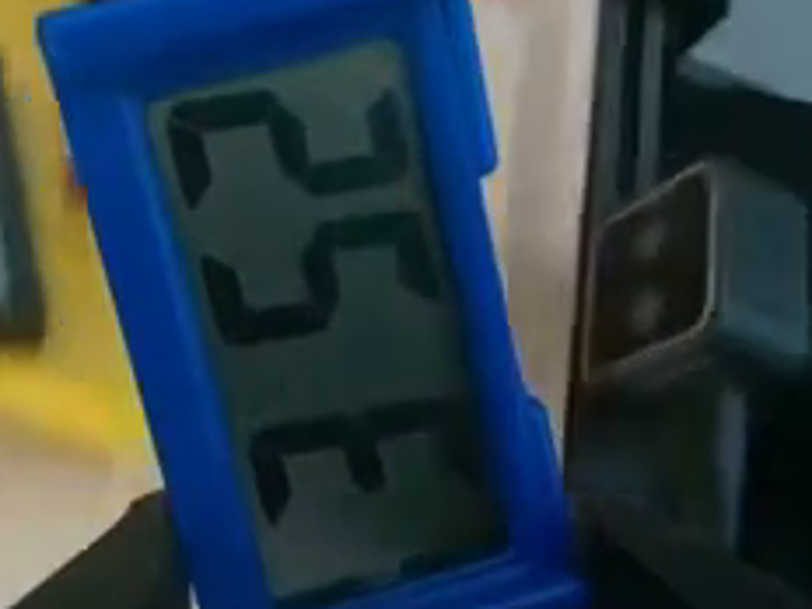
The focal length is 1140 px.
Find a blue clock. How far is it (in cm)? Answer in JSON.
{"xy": [337, 323], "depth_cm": 9.2}
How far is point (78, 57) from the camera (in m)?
0.09
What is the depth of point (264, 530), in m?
0.09
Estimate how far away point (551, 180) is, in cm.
30.7
